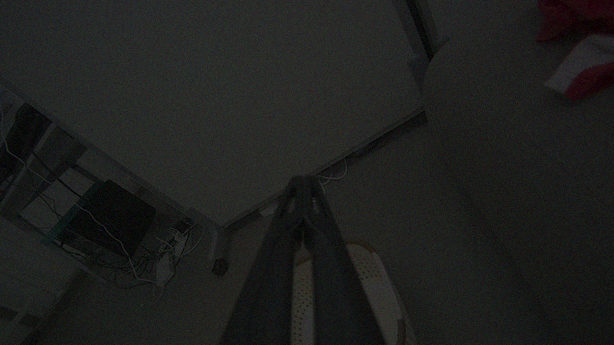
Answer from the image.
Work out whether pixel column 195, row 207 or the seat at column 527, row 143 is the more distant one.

Of pixel column 195, row 207 and the seat at column 527, row 143, the one with the larger depth is pixel column 195, row 207.

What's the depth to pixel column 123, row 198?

Pixel column 123, row 198 is at a depth of 1.842 metres.

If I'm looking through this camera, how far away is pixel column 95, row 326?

From where the picture was taken, pixel column 95, row 326 is about 1.316 metres away.

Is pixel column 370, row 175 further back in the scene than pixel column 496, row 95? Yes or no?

Yes.

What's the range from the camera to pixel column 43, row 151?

From the viewpoint of this photo, pixel column 43, row 151 is 0.800 metres away.

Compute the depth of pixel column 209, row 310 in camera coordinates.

The depth of pixel column 209, row 310 is 0.829 metres.

